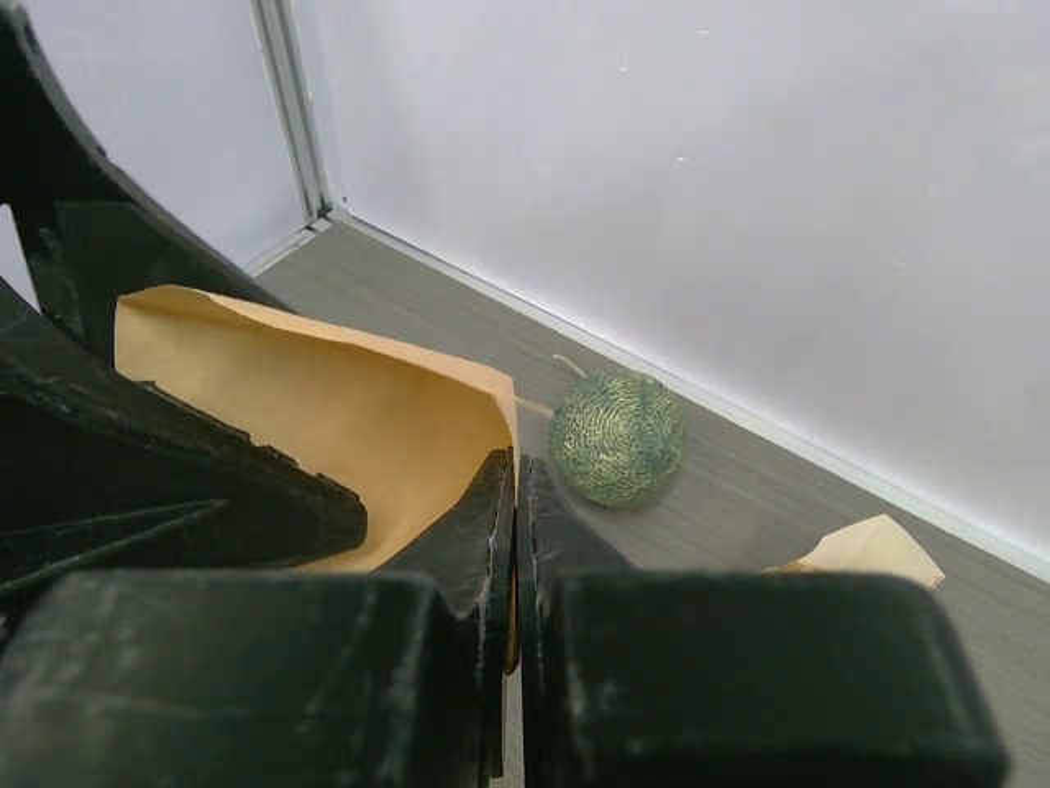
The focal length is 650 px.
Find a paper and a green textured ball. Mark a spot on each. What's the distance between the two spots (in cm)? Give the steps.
Paper: pixel (399, 419), depth ≈ 16.6 cm
Green textured ball: pixel (617, 430), depth ≈ 51.7 cm
Difference in the image plane ≈ 10.8 cm
Depth difference = 51.7 - 16.6 = 35.1 cm
Straight-line distance = √(difference in the image plane² + depth difference²) = √(10.8² + 35.1²) = 36.7 cm
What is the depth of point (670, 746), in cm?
2.9
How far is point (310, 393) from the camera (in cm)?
16.5
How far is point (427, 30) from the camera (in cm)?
61.6
